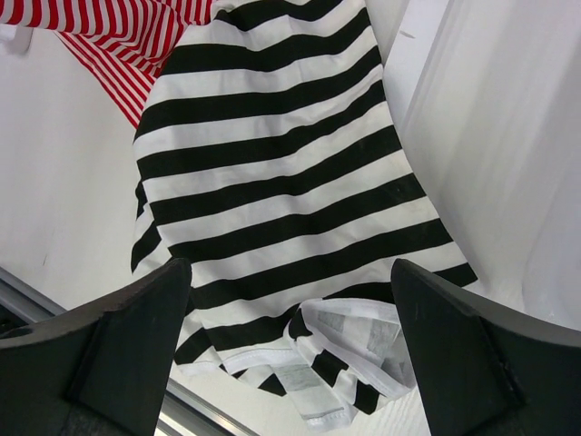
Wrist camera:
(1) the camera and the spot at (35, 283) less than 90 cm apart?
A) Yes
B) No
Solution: A
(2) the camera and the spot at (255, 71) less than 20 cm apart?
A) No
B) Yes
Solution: A
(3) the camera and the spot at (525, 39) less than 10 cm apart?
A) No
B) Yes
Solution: A
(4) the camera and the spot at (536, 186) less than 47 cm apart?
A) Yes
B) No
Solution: A
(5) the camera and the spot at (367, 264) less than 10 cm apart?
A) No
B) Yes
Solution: A
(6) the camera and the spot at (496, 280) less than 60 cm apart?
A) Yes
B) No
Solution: A
